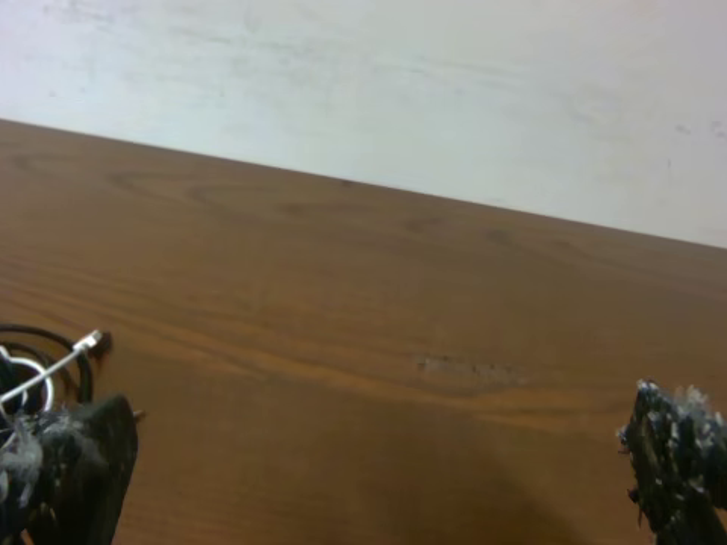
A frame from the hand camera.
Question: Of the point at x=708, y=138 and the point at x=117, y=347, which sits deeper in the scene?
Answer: point at x=708, y=138

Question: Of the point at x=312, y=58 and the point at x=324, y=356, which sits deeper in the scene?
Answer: point at x=312, y=58

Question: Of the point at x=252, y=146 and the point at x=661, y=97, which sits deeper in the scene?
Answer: point at x=252, y=146

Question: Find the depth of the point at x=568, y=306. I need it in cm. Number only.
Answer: 44.1

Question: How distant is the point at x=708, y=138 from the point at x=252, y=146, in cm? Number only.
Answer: 52.6

